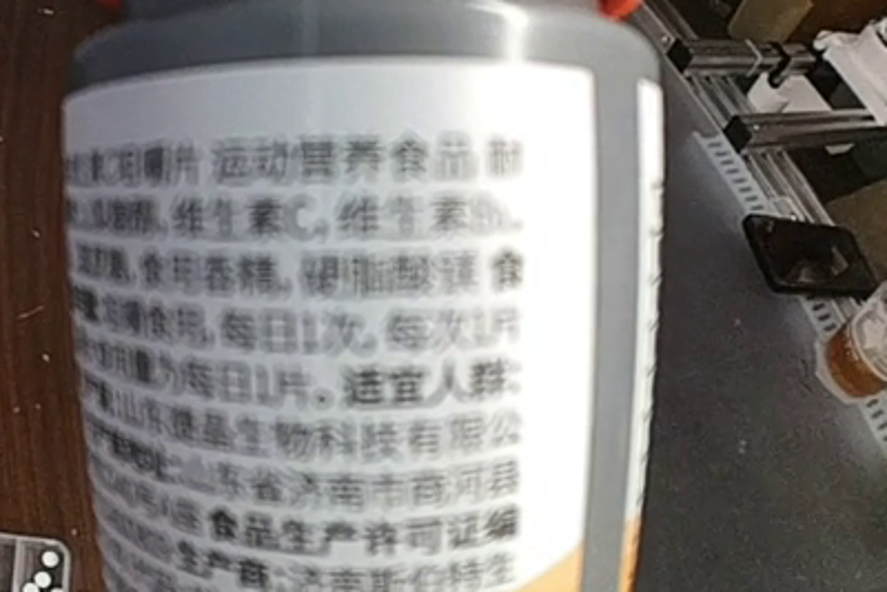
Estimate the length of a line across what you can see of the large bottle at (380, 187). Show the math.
True span ~ 4.1 cm
Edge pixels: (67, 187), (659, 187)
Apparent span = 659 - 67 = 592 px
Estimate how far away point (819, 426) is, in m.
0.483
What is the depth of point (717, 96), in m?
0.717
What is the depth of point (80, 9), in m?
0.588
